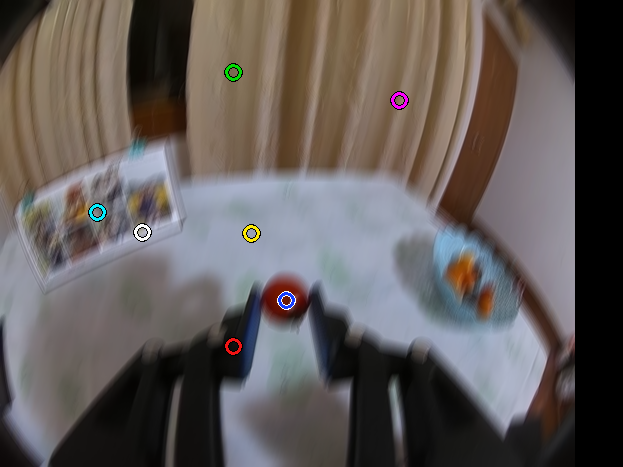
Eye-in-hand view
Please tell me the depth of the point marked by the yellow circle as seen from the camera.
34.7 centimeters
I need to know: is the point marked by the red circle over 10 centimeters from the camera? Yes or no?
no
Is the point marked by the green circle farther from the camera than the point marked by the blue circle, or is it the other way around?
the point marked by the green circle
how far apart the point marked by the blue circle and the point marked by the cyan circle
31.7 centimeters
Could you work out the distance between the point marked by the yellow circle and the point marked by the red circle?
27.8 centimeters
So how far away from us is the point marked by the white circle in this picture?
30.0 centimeters
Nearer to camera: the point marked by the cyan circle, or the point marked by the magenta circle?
the point marked by the cyan circle
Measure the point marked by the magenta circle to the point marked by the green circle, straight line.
58.1 centimeters
